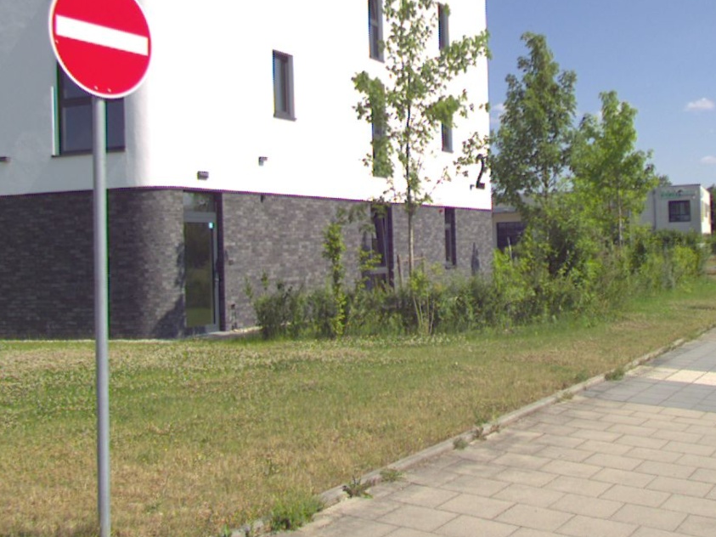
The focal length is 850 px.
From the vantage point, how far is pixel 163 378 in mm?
10282

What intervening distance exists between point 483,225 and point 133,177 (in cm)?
1567

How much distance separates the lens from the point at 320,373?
32.2ft

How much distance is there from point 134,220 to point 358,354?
6.95m

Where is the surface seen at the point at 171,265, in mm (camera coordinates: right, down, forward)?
(-3576, -67, 16468)

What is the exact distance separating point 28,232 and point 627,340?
1179 centimetres

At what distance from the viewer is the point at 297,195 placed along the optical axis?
790 inches

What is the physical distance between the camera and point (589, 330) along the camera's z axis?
1427 centimetres

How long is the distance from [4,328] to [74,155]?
12.4 ft

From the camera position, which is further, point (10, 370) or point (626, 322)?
point (626, 322)

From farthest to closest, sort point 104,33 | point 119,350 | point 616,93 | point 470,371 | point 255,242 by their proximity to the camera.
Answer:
point 616,93 → point 255,242 → point 119,350 → point 470,371 → point 104,33

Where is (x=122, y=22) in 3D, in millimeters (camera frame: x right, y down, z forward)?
(-1212, -1233, 4377)

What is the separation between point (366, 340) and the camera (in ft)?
43.5

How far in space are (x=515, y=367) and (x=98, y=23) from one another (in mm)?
6799

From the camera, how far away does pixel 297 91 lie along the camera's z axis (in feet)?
65.9

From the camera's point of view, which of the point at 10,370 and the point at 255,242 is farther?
the point at 255,242

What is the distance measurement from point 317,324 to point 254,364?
142 inches

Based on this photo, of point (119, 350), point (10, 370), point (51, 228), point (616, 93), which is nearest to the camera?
point (10, 370)

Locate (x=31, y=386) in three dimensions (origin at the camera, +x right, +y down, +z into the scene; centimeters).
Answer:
(-383, 134, 1020)

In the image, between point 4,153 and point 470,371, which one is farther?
point 4,153

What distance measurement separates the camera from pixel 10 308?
1746 centimetres

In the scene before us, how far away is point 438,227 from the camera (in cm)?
2639

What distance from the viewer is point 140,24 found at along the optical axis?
14.7 feet
